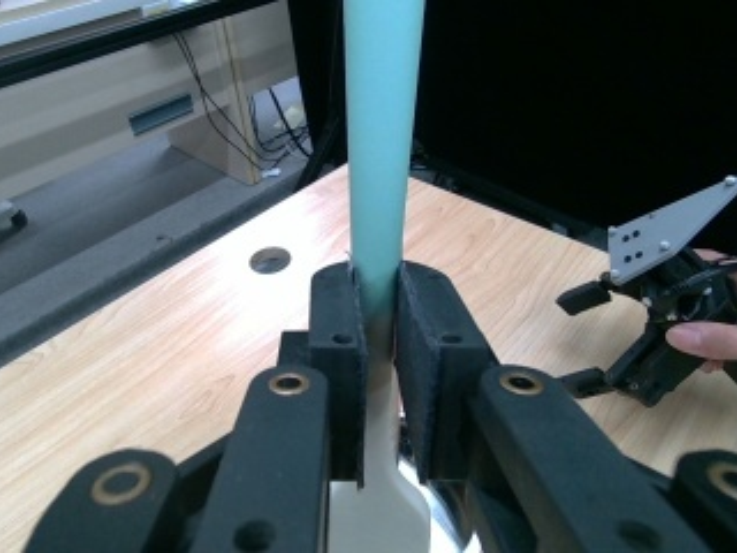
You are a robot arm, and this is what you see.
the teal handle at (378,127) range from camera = 8 centimeters
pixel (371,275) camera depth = 10 centimeters
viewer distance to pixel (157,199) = 189 centimeters
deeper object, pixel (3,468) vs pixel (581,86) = Pixel (581,86)
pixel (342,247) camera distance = 61 centimeters
